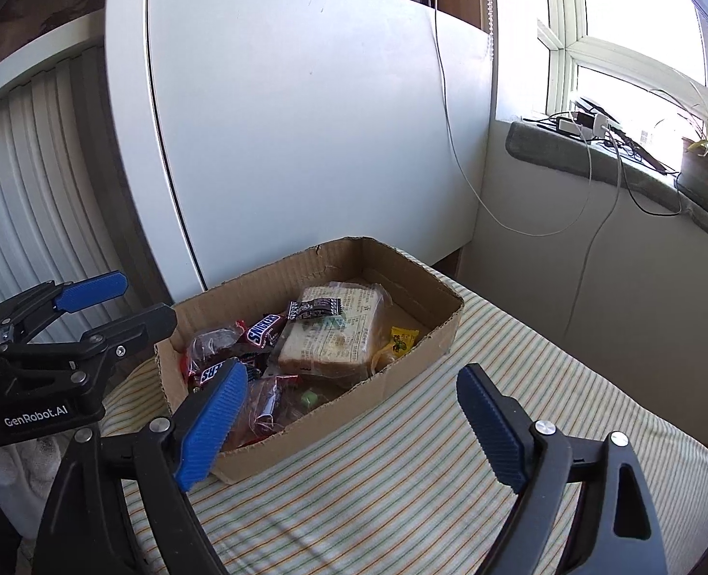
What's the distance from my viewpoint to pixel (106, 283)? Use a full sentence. In this image, the depth of pixel (106, 283) is roughly 15.3cm.
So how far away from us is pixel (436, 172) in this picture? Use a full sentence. From the lens, pixel (436, 172) is about 48.7cm away.
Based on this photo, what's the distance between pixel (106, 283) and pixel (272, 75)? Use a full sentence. Measured point to point, pixel (106, 283) and pixel (272, 75) are 24.6cm apart.
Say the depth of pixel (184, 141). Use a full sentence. Looking through the camera, pixel (184, 141) is about 21.9cm away.
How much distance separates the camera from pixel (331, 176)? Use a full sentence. The camera sees pixel (331, 176) at a depth of 35.5cm.
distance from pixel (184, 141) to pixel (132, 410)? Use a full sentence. The distance separating pixel (184, 141) and pixel (132, 410) is roughly 27.0cm.
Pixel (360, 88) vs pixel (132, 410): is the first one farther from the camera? Yep
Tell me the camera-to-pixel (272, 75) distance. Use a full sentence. The depth of pixel (272, 75) is 23.8cm.
